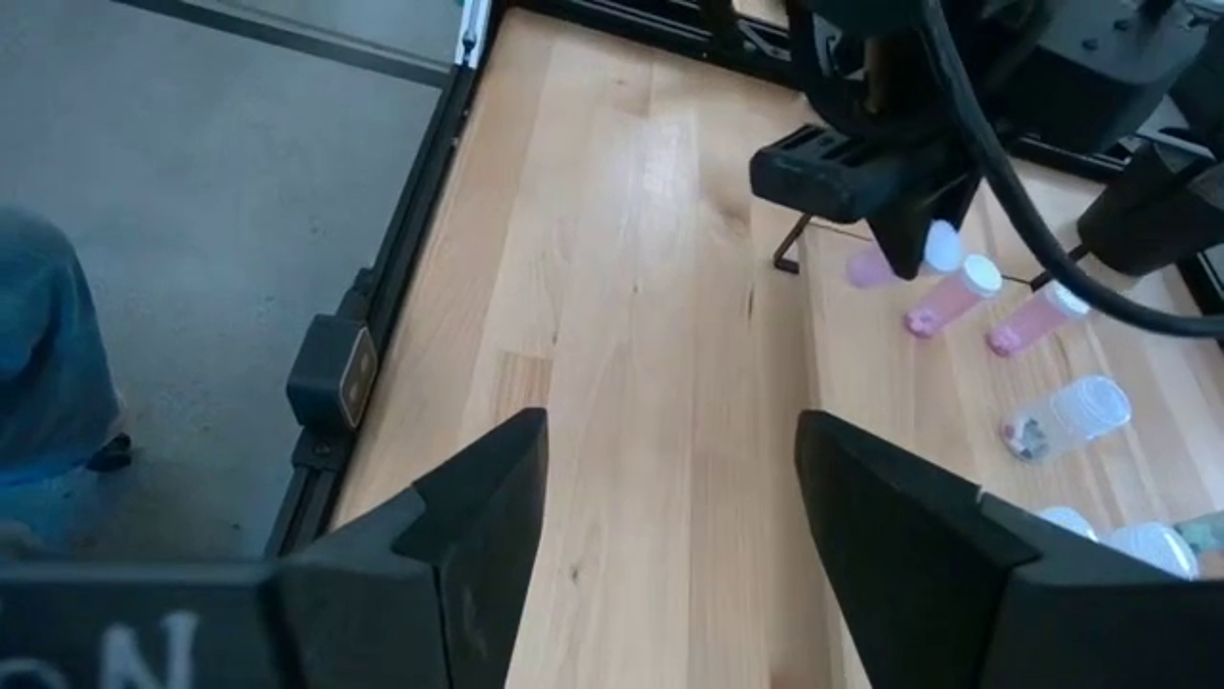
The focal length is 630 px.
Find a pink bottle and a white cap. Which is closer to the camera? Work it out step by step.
Pink bottle: pixel (970, 286), depth ≈ 38.3 cm
White cap: pixel (941, 251), depth ≈ 32.3 cm
Comparison: 32.3 < 38.3
Closer to the camera: white cap
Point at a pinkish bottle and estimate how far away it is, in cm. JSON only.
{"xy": [869, 270], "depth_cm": 37.4}
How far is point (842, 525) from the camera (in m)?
0.091
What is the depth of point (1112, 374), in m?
0.526
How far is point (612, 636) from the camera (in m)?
0.319
